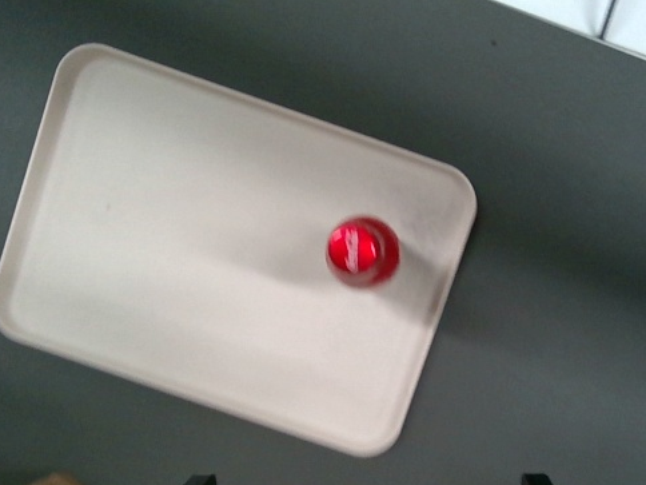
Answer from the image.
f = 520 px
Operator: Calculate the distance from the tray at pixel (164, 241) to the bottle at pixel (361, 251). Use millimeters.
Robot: Close to 246 millimeters.
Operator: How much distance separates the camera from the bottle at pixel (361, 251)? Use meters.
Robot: That's 0.295 meters.
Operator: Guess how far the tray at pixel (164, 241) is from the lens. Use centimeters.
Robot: 45.5 centimeters.
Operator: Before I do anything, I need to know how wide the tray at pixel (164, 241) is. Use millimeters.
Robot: I'd put it at 273 millimeters.
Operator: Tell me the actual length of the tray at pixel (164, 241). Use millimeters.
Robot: 385 millimeters.
